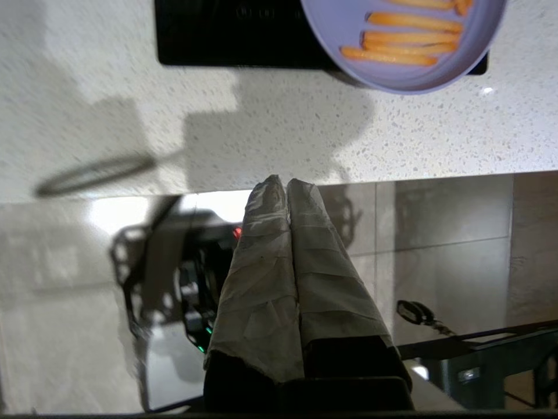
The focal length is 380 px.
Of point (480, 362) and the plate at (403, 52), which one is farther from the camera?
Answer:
point (480, 362)
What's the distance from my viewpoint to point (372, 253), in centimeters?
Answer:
about 133.3 centimeters
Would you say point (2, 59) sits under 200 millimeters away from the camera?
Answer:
no
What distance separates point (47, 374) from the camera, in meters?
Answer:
about 1.079 meters
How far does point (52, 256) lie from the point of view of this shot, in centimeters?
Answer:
about 101.9 centimeters
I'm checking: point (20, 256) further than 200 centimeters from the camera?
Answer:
no
